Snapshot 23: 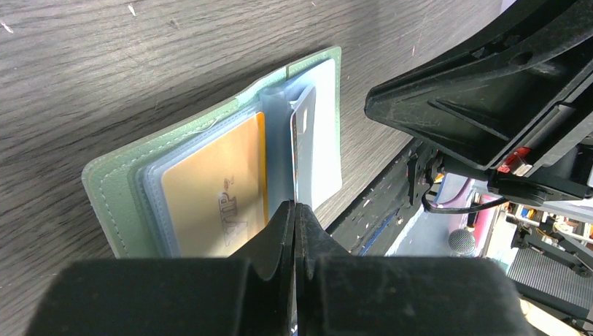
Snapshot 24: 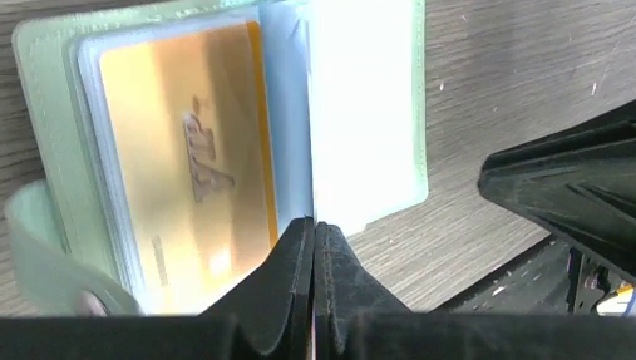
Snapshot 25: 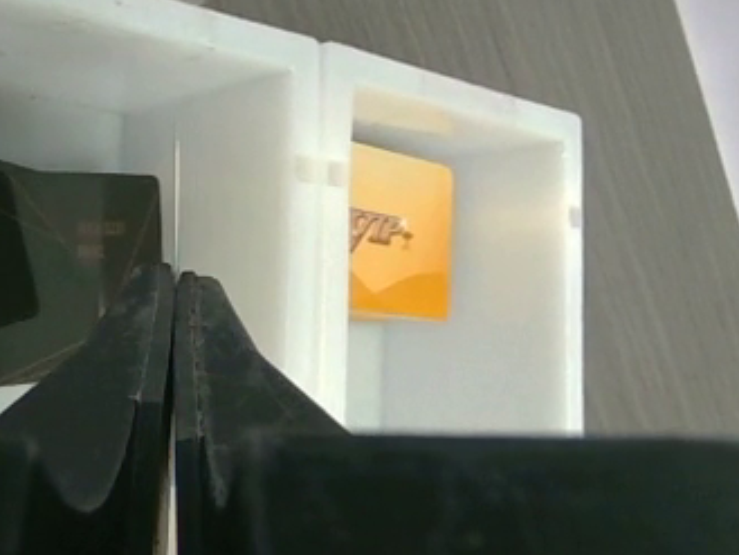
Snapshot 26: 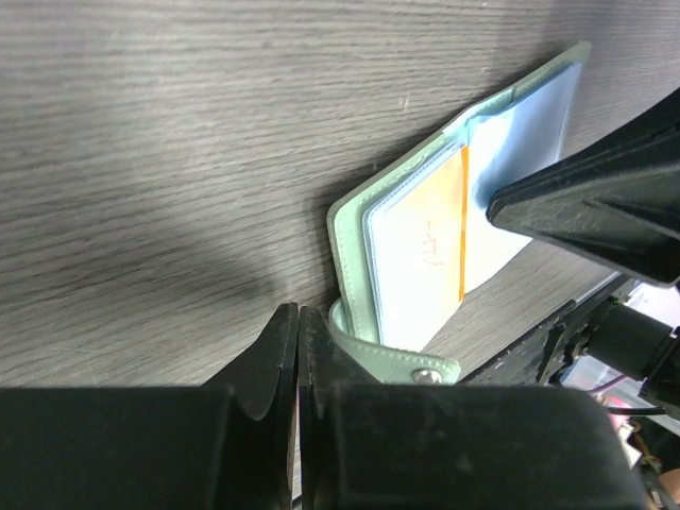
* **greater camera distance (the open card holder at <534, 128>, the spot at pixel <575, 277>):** The spot at pixel <575, 277>.
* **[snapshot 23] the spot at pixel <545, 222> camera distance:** 45.3 in.
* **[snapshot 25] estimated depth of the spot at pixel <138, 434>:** 3.4 in.
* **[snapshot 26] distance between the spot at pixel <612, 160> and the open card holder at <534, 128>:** 1.6 in.
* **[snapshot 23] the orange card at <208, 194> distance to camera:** 4.3 in.
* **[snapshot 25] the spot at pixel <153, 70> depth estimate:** 9.4 in.
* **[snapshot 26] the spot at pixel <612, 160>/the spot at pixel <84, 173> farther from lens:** The spot at pixel <612, 160>.
